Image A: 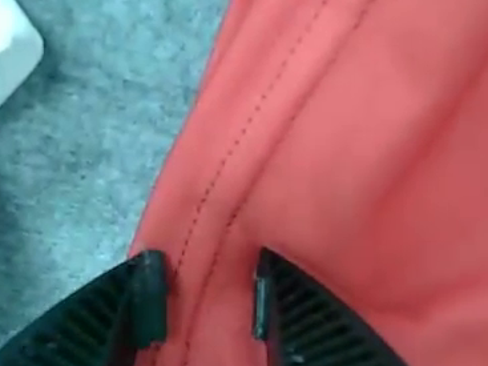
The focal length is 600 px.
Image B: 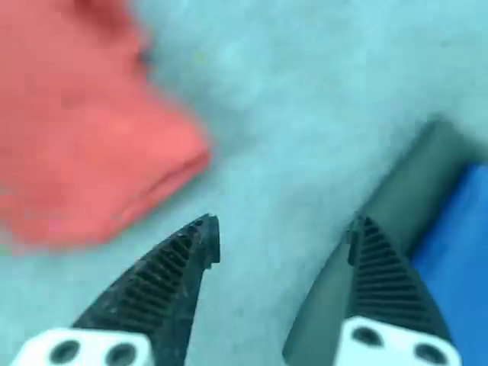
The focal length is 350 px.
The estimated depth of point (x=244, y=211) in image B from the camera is 183 millimetres.
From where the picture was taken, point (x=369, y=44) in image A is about 112 millimetres away.
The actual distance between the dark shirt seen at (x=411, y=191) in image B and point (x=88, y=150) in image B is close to 160 millimetres.
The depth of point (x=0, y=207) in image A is 121 millimetres.
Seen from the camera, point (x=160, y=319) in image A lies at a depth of 113 millimetres.
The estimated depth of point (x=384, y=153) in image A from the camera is 116 millimetres.
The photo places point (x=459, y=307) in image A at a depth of 125 millimetres.
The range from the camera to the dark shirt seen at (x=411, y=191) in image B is 175 millimetres.
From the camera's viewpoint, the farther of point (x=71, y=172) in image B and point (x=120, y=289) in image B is point (x=71, y=172) in image B.
